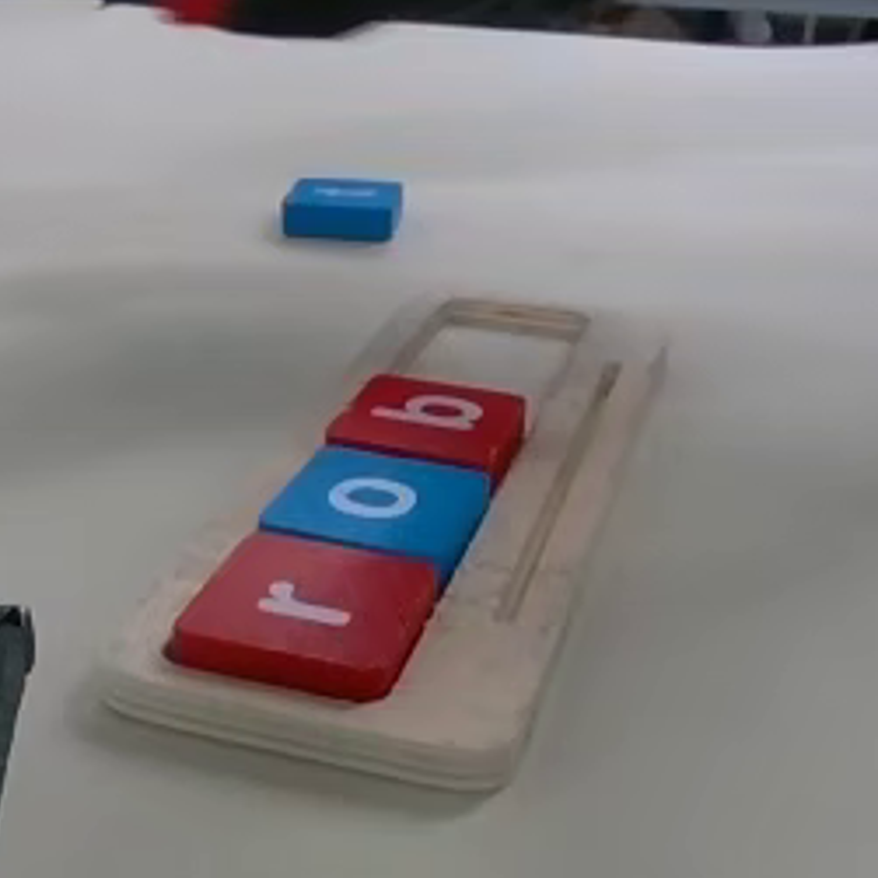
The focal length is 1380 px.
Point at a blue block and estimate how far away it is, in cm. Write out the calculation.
Pixel: (337, 208)
Edge pixels: (281, 211), (400, 211)
Size in the image = 400 - 281 = 119 px
Real size ≈ 3.5 cm
Distance = focal length · real size / size in the image = 1380 · 3.5 / 119 = 40.6 cm
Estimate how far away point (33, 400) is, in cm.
28.9
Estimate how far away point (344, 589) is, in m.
0.210
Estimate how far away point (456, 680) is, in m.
0.201
